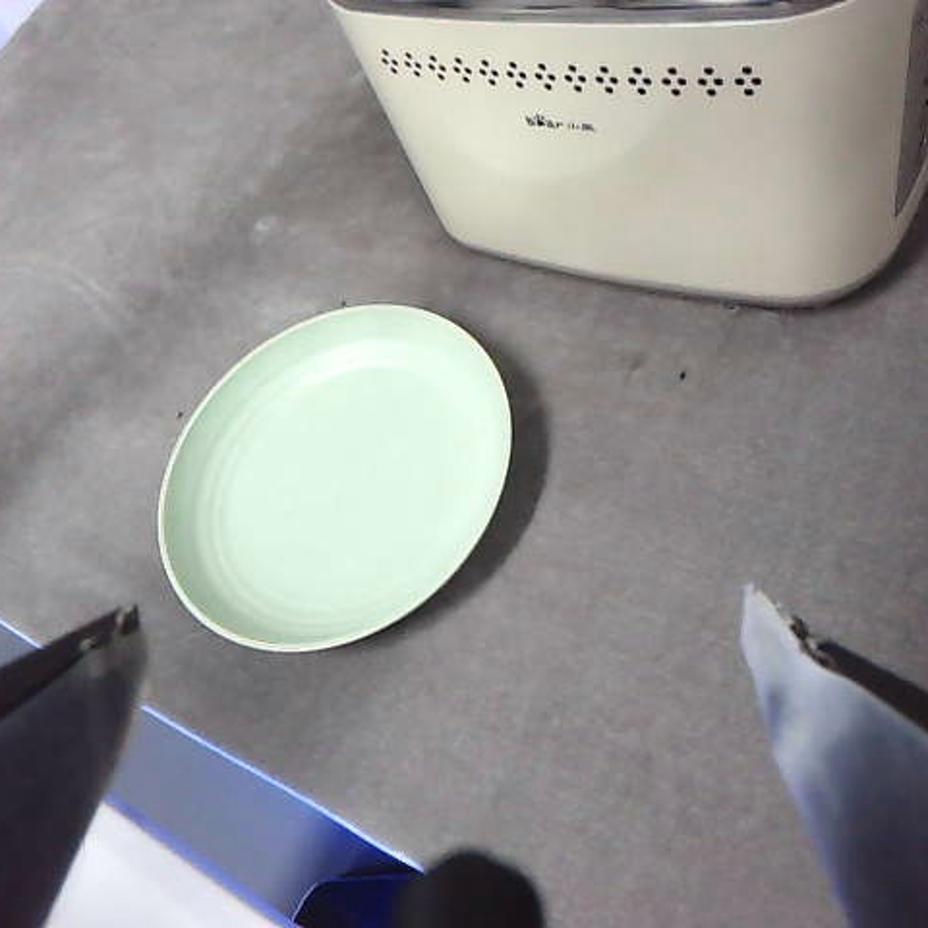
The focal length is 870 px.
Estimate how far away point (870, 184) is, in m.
0.35
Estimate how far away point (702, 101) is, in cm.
32.0
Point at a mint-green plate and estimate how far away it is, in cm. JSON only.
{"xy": [333, 478], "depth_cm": 46.3}
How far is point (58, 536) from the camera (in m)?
0.52
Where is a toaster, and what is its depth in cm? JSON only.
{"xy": [733, 149], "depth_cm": 33.5}
